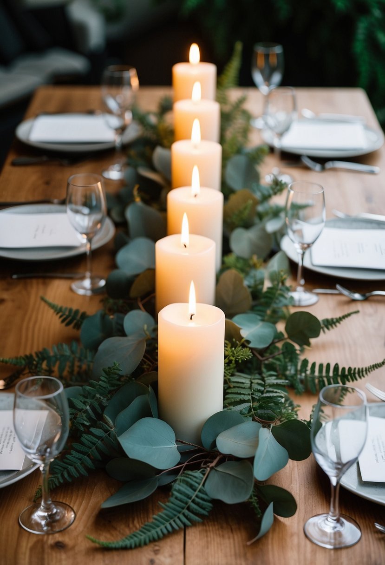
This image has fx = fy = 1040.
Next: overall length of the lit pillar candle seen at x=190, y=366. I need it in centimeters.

The longest side of the lit pillar candle seen at x=190, y=366 is approximately 18.1 centimeters.

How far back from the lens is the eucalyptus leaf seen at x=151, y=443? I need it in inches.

From the viewpoint of this photo, the eucalyptus leaf seen at x=151, y=443 is 46.5 inches away.

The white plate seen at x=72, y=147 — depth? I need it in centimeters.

The camera sees the white plate seen at x=72, y=147 at a depth of 225.7 centimeters.

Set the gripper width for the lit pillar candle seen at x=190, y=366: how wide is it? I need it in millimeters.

Width-wise, the lit pillar candle seen at x=190, y=366 comes in at 74 millimeters.

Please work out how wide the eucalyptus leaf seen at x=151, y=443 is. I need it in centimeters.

Measured across, the eucalyptus leaf seen at x=151, y=443 comes to 5.0 centimeters.

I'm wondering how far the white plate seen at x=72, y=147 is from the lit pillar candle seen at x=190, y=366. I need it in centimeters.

A string stretched from the lit pillar candle seen at x=190, y=366 to the white plate seen at x=72, y=147 would measure 116.8 centimeters.

